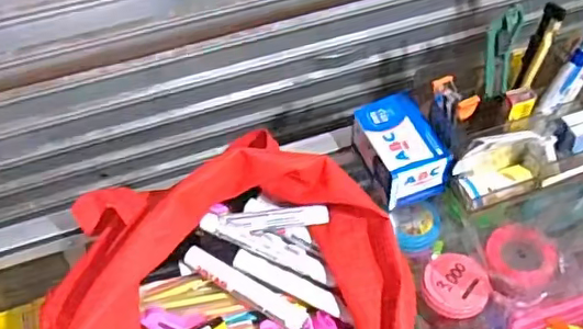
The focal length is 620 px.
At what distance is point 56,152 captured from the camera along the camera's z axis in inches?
39.48

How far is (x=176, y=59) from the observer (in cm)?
93.7

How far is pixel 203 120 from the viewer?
3.453ft

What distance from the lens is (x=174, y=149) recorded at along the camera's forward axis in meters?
1.091

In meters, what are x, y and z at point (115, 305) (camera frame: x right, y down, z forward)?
(-0.122, 0.098, 0.430)

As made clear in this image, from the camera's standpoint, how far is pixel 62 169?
1.038 m

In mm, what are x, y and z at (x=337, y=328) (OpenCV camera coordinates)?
(35, 123, 465)

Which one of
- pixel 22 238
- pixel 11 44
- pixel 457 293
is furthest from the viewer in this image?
pixel 11 44

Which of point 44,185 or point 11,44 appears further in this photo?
point 44,185

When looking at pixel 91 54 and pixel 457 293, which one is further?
pixel 91 54

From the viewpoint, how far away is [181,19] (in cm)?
88.6

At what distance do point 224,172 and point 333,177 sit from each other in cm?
8.0

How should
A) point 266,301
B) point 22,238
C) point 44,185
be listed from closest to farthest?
point 266,301
point 22,238
point 44,185

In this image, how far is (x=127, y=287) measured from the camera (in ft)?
1.427

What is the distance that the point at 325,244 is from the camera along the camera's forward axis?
472 mm

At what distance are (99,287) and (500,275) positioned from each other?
440 mm

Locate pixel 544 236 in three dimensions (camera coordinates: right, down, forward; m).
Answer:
(0.269, 0.077, 0.659)

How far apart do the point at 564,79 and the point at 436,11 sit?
1.708 feet

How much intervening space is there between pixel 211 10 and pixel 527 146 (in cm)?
50.3

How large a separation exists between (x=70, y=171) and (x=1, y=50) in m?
0.276

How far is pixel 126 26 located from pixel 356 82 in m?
0.411

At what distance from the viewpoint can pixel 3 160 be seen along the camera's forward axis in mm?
959

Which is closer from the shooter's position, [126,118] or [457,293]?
[457,293]
